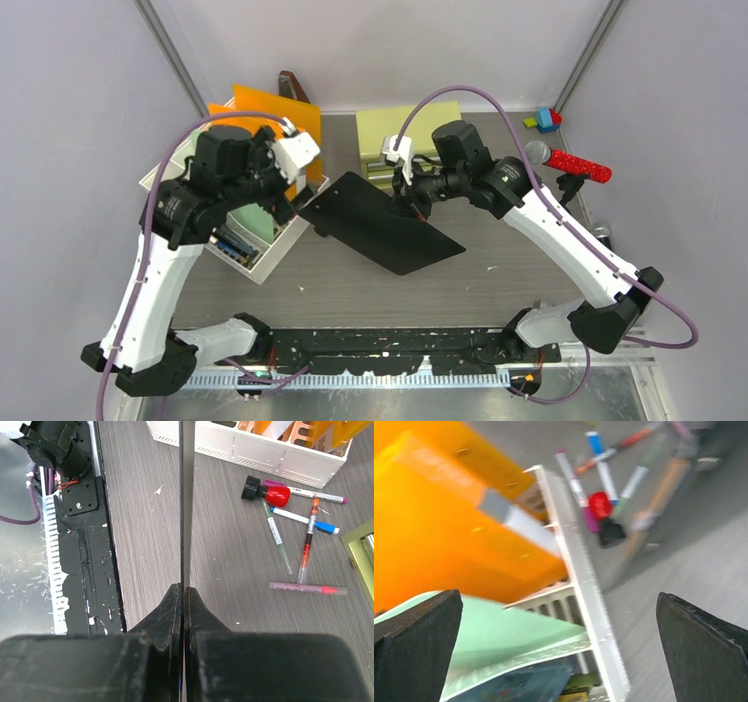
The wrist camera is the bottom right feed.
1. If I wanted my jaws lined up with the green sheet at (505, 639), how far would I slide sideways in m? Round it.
left by 0.06 m
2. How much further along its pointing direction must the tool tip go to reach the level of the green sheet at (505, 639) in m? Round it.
roughly 0.09 m
